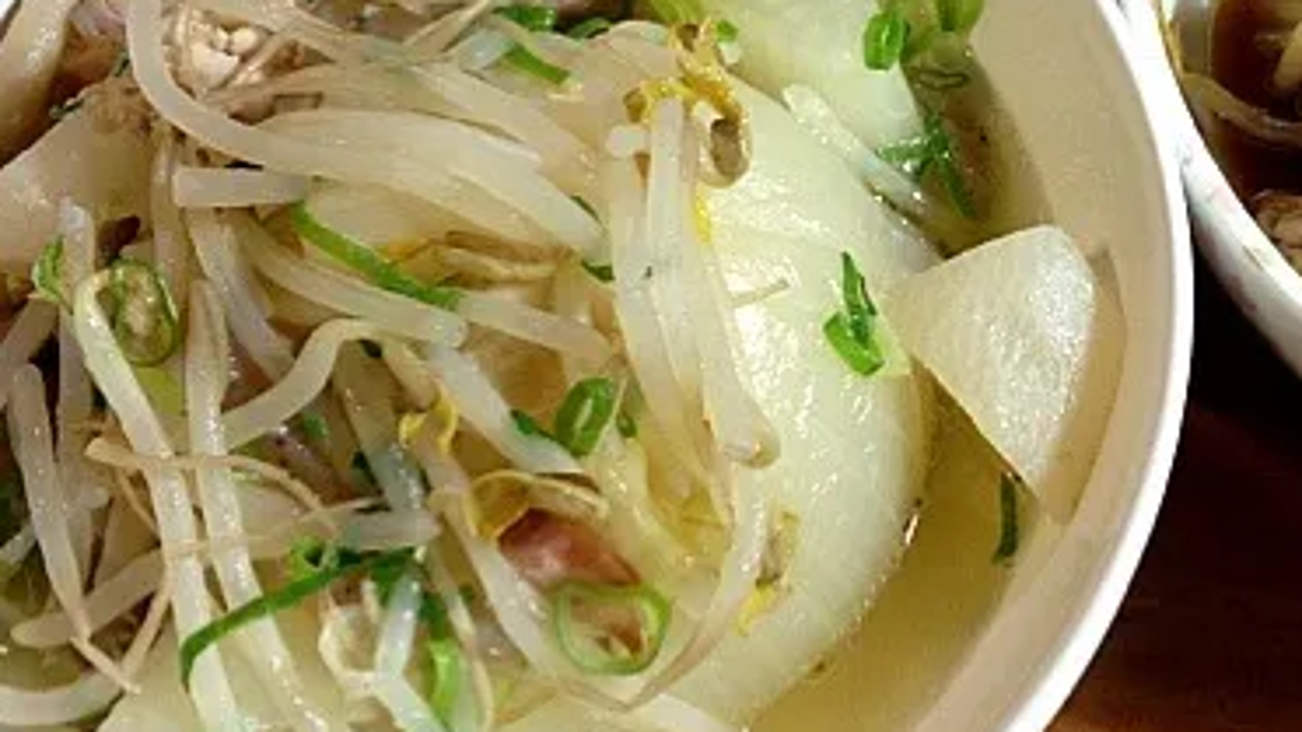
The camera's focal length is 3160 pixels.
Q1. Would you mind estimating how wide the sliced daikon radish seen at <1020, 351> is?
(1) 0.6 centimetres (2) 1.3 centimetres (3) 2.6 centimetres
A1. (3) 2.6 centimetres

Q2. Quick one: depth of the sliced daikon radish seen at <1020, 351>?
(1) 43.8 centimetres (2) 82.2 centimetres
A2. (1) 43.8 centimetres

